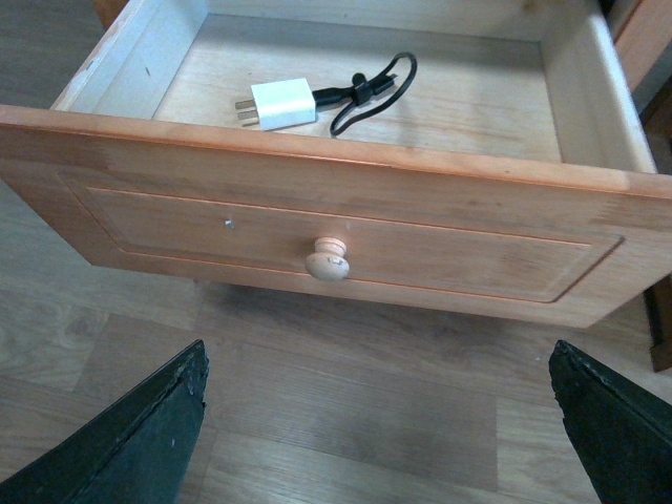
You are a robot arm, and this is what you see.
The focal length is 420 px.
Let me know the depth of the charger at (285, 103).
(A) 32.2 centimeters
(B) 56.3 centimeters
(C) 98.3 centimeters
(A)
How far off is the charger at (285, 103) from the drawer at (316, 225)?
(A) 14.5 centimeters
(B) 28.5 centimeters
(A)
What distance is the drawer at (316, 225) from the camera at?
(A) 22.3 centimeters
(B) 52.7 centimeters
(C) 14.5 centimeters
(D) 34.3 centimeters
(A)
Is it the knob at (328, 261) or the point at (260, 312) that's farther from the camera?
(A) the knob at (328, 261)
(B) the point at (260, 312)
(B)
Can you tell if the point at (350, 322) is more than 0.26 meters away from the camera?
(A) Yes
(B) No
(A)
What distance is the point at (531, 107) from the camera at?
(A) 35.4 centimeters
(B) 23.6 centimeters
(A)
